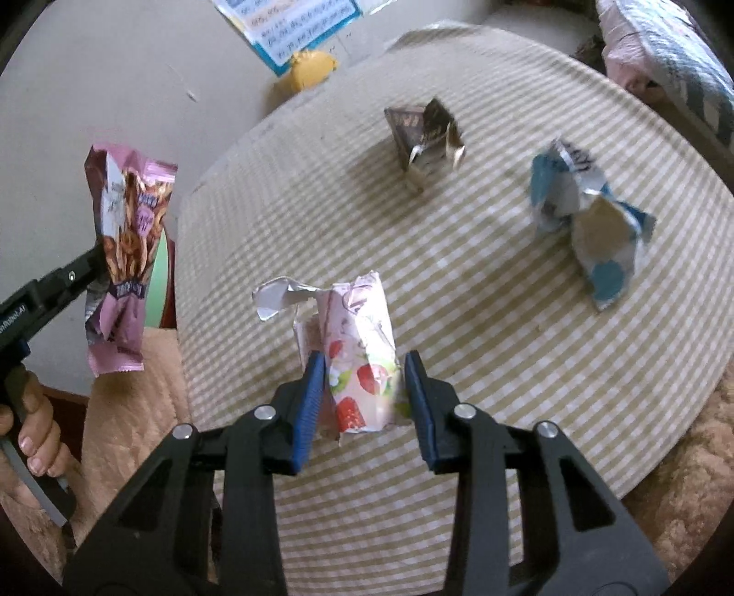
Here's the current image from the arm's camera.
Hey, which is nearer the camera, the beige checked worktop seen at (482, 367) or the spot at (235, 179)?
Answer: the beige checked worktop seen at (482, 367)
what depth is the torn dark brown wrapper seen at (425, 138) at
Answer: 17.7 cm
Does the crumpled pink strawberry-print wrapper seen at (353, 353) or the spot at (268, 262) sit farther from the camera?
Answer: the spot at (268, 262)
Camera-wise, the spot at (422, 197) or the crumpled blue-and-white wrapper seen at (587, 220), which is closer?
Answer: the crumpled blue-and-white wrapper seen at (587, 220)
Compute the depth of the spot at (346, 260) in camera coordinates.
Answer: 19.2 cm
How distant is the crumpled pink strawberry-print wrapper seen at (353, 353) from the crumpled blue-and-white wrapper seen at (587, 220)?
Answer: 12.8 cm
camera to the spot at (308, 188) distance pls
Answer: 23.6 cm
